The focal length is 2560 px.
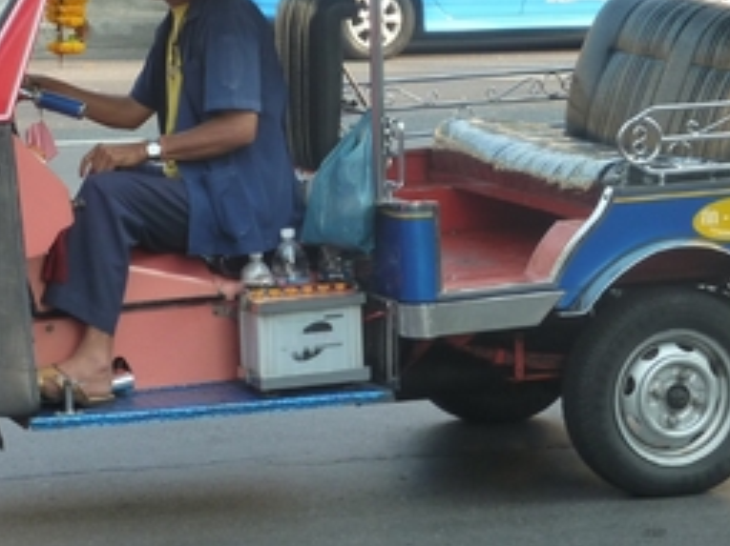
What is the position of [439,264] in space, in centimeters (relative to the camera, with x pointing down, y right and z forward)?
(-2, 20, 705)

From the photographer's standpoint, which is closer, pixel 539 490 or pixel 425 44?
pixel 539 490

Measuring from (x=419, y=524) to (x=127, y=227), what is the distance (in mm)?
1137

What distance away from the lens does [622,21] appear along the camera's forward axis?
824cm

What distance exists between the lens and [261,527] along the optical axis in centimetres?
700

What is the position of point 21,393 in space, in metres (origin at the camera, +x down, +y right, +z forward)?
(0.31, -0.90, 6.70)

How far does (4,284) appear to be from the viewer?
6.70 meters

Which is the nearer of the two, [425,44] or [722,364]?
[722,364]

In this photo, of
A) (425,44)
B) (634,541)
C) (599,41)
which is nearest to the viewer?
(634,541)

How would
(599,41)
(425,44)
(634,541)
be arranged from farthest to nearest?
1. (425,44)
2. (599,41)
3. (634,541)

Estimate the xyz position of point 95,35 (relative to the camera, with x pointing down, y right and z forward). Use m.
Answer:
(-1.95, -2.21, 20.91)

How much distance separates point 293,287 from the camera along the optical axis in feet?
23.1

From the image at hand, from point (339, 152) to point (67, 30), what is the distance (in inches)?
32.8

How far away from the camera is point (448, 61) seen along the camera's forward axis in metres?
19.9

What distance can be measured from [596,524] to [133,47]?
46.2 ft

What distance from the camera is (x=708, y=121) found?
7540 millimetres

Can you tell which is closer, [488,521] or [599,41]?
[488,521]

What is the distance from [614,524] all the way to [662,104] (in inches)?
53.0

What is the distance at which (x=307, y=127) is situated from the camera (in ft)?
25.0

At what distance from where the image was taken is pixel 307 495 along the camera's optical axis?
24.1 feet

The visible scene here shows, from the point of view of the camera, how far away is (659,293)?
7.22m

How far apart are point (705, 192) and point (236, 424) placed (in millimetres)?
1918

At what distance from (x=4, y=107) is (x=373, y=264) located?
3.71 feet
